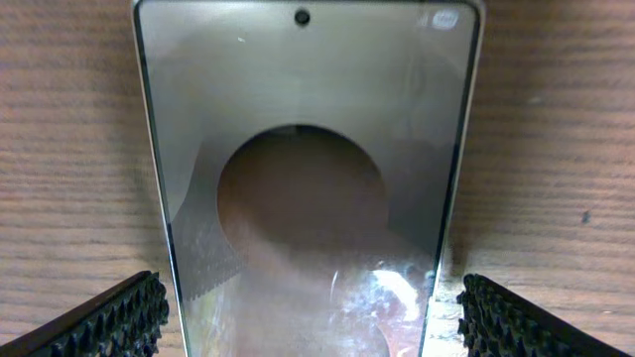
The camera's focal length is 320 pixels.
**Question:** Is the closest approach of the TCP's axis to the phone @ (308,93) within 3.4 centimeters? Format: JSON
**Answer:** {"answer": false}

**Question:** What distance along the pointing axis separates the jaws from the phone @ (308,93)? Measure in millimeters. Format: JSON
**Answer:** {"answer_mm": 8}

